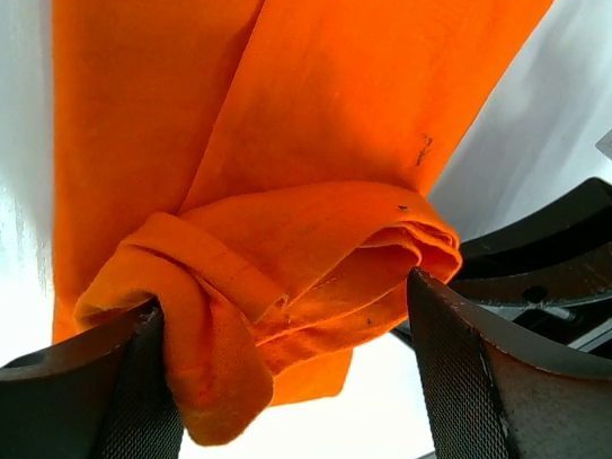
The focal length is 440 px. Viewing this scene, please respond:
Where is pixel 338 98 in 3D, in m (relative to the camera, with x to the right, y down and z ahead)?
(0.011, -0.045, 0.150)

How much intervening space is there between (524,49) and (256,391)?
0.613 ft

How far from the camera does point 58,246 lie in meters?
0.139

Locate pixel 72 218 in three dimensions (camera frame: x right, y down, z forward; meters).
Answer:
(-0.070, -0.003, 0.133)

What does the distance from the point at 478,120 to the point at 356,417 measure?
0.221 m

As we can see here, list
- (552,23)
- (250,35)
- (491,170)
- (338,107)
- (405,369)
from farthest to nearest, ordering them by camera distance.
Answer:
(405,369)
(491,170)
(552,23)
(338,107)
(250,35)

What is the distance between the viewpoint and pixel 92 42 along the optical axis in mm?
110

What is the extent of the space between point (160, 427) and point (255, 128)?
89mm

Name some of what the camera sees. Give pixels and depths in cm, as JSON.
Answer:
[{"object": "bright orange cloth t-shirt", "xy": [331, 87], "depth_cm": 14.6}]

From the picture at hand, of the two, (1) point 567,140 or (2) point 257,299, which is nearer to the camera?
(2) point 257,299

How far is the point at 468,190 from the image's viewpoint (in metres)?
0.234

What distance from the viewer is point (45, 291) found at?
5.91 inches

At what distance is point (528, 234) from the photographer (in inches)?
7.58

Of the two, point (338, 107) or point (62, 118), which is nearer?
point (62, 118)

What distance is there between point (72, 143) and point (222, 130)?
0.139 ft

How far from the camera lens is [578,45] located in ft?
0.703

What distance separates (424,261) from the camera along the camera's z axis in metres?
0.167

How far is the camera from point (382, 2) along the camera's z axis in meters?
0.140
